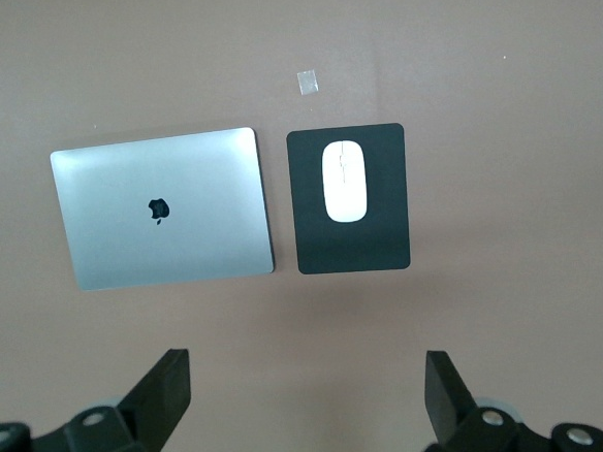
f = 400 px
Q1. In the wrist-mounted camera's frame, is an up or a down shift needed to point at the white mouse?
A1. up

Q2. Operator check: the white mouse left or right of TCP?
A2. right

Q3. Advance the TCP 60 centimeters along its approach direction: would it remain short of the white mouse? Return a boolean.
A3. false

